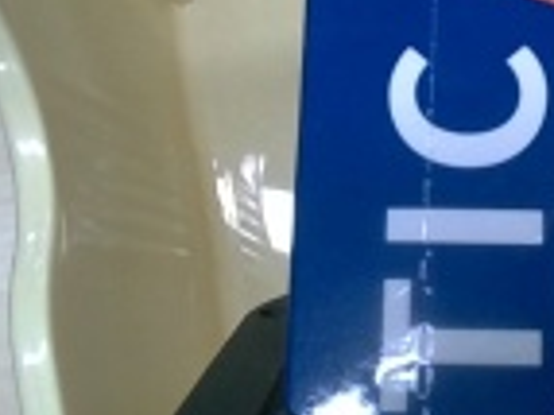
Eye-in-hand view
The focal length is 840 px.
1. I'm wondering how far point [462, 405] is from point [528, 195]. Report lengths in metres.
About 0.021 metres
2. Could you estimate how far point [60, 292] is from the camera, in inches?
About 8.9 inches
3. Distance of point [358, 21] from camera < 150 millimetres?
Yes
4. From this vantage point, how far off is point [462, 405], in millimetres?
About 76 millimetres
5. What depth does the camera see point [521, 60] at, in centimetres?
About 8.2 centimetres
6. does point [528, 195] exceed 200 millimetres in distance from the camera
No
